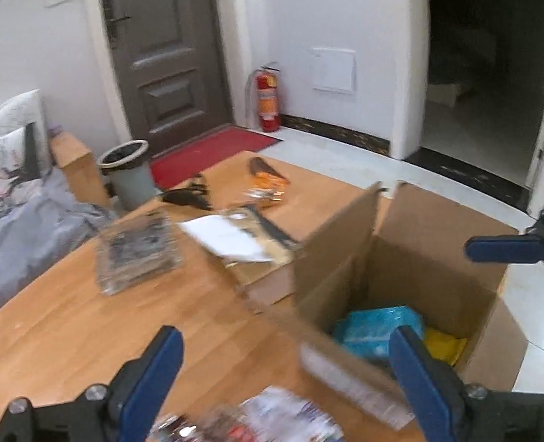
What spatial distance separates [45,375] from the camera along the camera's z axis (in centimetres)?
33.0

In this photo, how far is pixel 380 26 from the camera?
4.430 ft

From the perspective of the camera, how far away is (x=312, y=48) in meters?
1.746

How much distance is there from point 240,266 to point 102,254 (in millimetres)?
279

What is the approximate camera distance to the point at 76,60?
49.26 inches

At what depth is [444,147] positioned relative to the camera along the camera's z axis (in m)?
1.822

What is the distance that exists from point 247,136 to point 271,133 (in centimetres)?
18.3

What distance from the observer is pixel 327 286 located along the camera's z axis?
0.296 meters

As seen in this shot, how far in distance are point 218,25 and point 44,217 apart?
183.9cm

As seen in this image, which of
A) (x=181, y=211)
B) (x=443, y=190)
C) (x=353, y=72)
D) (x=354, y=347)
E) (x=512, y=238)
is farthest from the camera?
(x=353, y=72)

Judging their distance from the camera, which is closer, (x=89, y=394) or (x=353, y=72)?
(x=89, y=394)

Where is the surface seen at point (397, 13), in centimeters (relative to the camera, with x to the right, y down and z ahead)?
(62.9, -110.0, 123.8)

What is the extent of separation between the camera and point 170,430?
0.845 ft

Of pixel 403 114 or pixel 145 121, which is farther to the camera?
pixel 145 121

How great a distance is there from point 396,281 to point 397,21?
154.9 centimetres

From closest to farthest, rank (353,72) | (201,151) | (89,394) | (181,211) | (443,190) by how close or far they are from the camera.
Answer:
(89,394) → (181,211) → (443,190) → (353,72) → (201,151)

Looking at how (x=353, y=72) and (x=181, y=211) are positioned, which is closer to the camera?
(x=181, y=211)

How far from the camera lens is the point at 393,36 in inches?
52.70

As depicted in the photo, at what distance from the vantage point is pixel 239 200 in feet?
2.060

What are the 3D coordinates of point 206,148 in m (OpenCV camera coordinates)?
(-0.474, -0.523, 2.137)

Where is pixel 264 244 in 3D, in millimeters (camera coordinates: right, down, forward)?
(-10, 31, 412)

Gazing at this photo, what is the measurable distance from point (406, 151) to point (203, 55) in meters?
1.586

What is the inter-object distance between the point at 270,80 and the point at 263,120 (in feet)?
1.031
